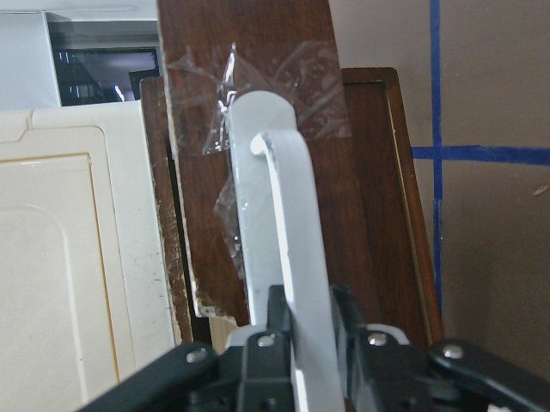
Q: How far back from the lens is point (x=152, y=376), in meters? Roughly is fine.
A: approximately 0.10 m
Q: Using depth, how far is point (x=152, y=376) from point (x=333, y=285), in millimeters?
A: approximately 75 mm
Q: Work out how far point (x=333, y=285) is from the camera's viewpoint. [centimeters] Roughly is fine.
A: approximately 15 cm
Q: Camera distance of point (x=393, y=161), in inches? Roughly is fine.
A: approximately 13 in
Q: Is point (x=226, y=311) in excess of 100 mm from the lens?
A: yes
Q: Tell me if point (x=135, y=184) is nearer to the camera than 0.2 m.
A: no
